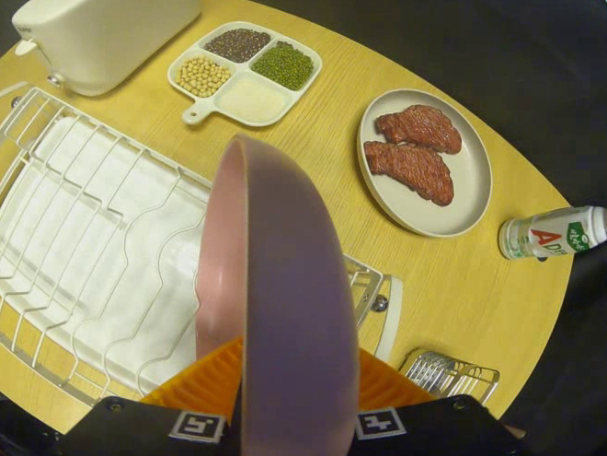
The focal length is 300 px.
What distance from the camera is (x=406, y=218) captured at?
329 millimetres

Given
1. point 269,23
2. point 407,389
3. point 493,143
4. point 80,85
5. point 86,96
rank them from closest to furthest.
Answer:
point 407,389, point 80,85, point 86,96, point 269,23, point 493,143

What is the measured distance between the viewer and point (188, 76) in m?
0.294

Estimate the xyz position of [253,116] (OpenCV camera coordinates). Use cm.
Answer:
(-5.4, -13.9, 30.5)

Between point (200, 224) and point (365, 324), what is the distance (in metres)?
0.206

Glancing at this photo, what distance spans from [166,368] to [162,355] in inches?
0.69

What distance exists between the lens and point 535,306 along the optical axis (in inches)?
14.64

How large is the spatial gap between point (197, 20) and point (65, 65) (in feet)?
0.747

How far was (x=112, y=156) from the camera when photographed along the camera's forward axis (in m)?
0.263

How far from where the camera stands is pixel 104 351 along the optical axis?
224 mm

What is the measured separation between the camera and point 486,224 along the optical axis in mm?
369

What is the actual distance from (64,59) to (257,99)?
227 millimetres

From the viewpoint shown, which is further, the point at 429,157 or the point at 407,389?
the point at 429,157

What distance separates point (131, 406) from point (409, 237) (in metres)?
0.325

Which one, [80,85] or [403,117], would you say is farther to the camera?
[403,117]

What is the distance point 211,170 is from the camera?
29.6 cm

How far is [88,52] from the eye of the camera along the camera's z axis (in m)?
0.191

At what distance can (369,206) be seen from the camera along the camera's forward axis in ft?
1.079

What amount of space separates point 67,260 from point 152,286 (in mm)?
101

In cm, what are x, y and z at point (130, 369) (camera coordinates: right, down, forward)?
(-16.9, 16.3, 23.1)

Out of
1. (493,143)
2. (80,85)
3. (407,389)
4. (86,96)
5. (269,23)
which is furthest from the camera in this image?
(493,143)

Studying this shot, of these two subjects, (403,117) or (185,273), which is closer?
(185,273)

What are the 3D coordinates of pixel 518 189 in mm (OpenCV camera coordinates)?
(353, -68, 399)
